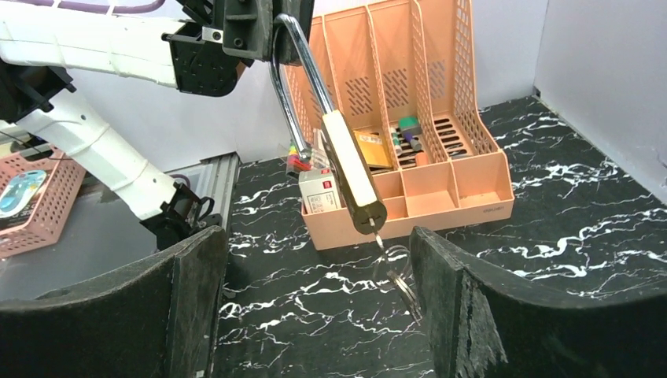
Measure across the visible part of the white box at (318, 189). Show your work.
Real size ≈ 6.6 cm
Edge pixels: (314, 169), (323, 211)
Size in pixels = √((323 - 314)² + (211 - 169)²) = 43 px
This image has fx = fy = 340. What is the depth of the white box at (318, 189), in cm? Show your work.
Depth = focal length · real size / size in pixels = 340 · 6.6 / 43 = 52.2 cm
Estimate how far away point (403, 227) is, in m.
0.55
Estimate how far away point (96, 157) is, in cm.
44.9
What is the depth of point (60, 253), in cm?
72.1
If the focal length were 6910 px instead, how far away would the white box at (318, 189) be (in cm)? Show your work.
Depth = focal length · real size / size in pixels = 6910 · 6.6 / 43 = 1060.6 cm
